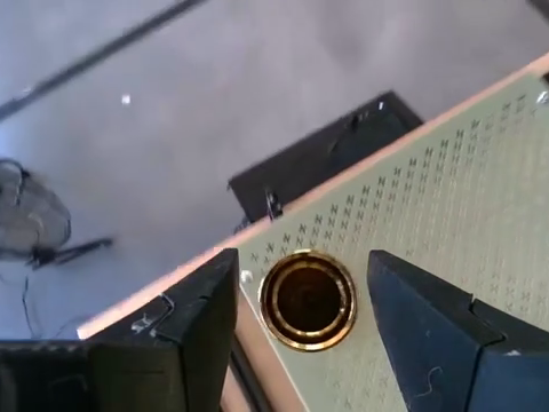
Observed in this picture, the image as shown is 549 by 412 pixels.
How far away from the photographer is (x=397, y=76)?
151.3 cm

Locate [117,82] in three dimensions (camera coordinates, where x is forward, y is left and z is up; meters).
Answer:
(1.696, 0.725, 0.566)

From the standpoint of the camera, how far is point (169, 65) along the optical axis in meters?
1.681

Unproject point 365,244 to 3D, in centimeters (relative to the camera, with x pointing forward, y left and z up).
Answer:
(31.0, -7.6, -3.2)

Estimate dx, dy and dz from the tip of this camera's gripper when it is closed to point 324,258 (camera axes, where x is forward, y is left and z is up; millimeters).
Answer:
(201, -33, -24)

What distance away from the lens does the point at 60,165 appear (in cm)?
163.5

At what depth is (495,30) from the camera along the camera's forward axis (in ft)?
4.928

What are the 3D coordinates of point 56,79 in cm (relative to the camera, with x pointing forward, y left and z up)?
(175.5, 104.5, 60.6)

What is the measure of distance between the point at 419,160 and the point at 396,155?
0.78 inches

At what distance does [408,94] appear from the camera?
148.7 centimetres

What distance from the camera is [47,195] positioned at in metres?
1.500

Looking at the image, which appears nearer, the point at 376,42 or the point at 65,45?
the point at 376,42

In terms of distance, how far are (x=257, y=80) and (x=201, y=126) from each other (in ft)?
1.023

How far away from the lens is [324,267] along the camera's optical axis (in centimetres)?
31.0

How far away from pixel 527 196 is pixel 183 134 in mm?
1443

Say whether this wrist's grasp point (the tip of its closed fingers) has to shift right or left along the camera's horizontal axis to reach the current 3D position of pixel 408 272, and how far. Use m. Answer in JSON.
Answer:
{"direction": "right", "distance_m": 0.023}

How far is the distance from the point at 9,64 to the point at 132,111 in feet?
2.500

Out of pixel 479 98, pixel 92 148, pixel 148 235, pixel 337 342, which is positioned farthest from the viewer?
pixel 92 148

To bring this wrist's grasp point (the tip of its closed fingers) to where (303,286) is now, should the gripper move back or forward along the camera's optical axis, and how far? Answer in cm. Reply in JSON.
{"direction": "forward", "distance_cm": 19.6}

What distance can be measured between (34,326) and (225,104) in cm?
119.6

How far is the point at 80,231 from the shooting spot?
1537 mm

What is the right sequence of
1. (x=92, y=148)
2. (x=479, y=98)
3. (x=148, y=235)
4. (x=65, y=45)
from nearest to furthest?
1. (x=479, y=98)
2. (x=148, y=235)
3. (x=92, y=148)
4. (x=65, y=45)

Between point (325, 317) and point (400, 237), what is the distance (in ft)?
0.298

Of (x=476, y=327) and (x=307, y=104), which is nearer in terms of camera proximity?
(x=476, y=327)

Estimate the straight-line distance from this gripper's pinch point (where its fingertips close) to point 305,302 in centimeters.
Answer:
20.2

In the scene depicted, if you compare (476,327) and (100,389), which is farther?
(476,327)

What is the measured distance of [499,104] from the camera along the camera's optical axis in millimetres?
324
